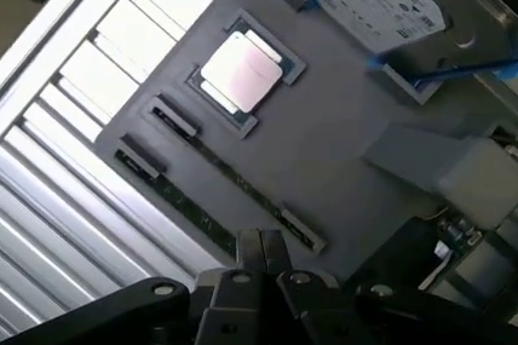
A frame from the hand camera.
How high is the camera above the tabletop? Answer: approximately 13.0 inches
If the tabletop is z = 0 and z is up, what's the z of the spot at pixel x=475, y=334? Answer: approximately 9.6 inches
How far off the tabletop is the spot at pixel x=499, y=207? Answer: approximately 5.8 inches
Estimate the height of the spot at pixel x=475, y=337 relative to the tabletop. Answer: approximately 9.6 inches
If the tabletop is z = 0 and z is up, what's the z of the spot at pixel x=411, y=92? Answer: approximately 1.8 inches
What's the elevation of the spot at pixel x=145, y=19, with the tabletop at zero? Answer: approximately 0.0 inches
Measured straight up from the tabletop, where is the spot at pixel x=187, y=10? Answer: approximately 0.0 inches
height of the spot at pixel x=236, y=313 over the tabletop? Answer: approximately 9.4 inches
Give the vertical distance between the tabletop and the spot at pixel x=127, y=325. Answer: approximately 9.3 inches
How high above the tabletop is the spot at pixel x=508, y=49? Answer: approximately 5.5 inches
